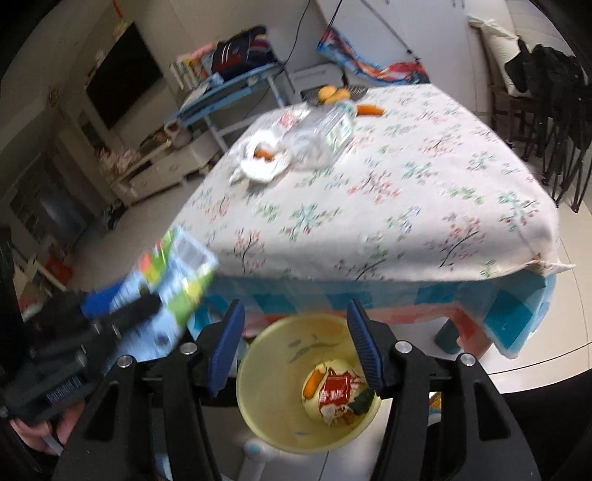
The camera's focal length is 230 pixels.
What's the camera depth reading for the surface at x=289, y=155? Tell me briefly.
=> About 30.7 centimetres from the camera.
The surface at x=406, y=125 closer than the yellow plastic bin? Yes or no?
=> yes
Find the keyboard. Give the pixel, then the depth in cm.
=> I can't find the keyboard in this picture.
